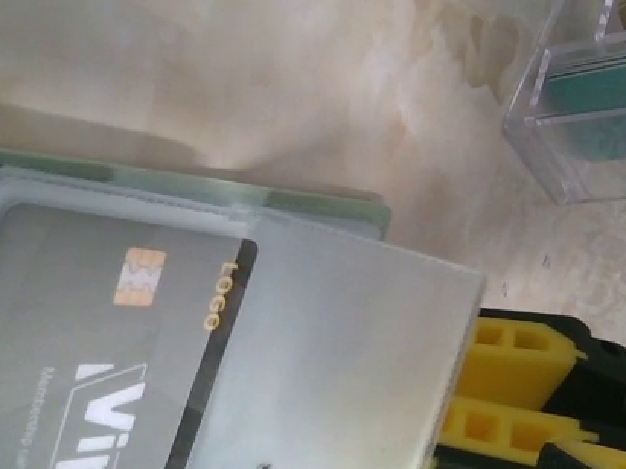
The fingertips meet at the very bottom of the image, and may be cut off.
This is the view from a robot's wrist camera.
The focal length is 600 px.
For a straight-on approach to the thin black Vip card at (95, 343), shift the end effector 1.1in left and 0.4in up.
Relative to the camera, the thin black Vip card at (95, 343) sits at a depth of 4.2in.
